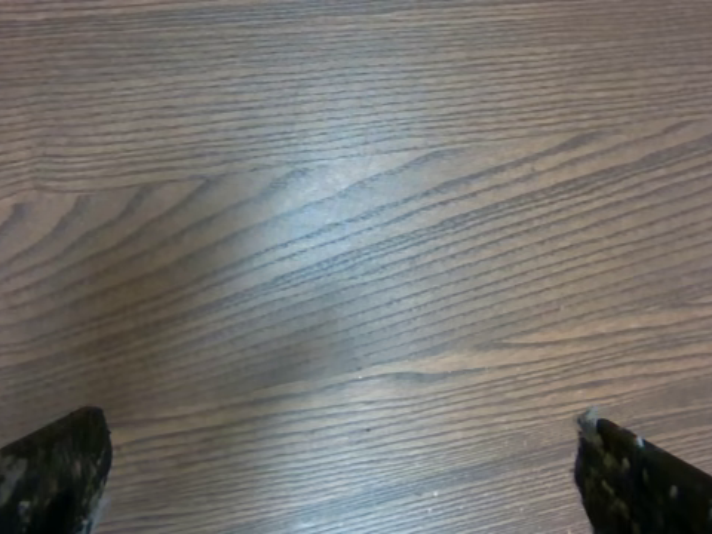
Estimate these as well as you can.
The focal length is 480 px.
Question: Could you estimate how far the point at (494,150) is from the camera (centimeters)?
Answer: 29 cm

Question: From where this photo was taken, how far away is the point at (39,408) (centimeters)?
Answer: 25 cm

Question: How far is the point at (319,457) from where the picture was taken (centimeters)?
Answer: 28 cm

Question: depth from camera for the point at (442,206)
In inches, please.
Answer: 11 in

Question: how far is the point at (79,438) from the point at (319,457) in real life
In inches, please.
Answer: 8 in

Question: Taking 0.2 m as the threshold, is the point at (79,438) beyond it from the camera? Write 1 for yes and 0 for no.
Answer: 0

